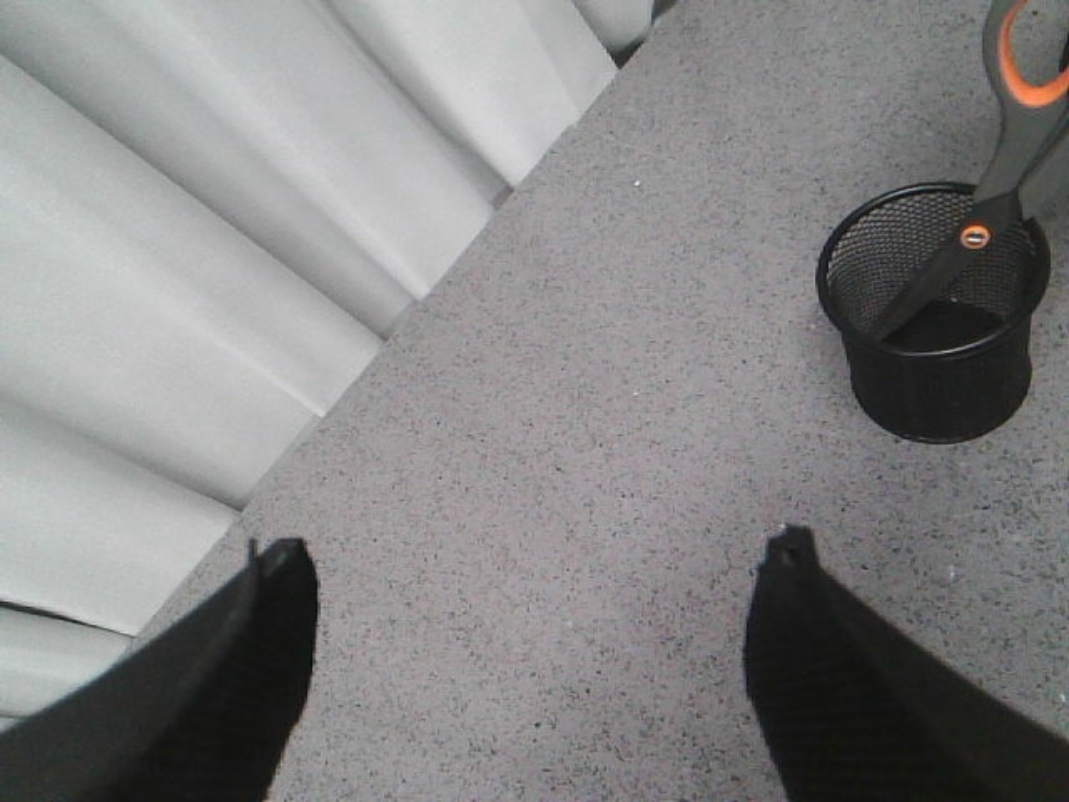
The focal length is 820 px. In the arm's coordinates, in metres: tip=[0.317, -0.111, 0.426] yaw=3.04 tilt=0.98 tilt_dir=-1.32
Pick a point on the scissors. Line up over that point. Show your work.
Scissors: pixel (1026, 174)
Where the gripper would land: (846, 785)
Error right in the image ~ 0.115 m
Error up in the image ~ 0.194 m
Image right, in the arm's axes = (cos(yaw), sin(yaw)) = (cos(3.04), sin(3.04)) = (-0.995, 0.101)
Image up, in the arm's axes = (-sin(yaw), cos(yaw)) = (-0.101, -0.995)
Move = error right * image right + error up * image up = 0.115 * (-0.995, 0.101) + 0.194 * (-0.101, -0.995) = (-0.134, -0.181) m
Goal = tip + move = (0.317, -0.111) + (-0.134, -0.181) = (0.183, -0.292) m
Distance to move = sqrt((-0.134)**2 + (-0.181)**2) = 0.225 m
Lined up already (within 0.02 m)? 0.225 >= 0.02, so no
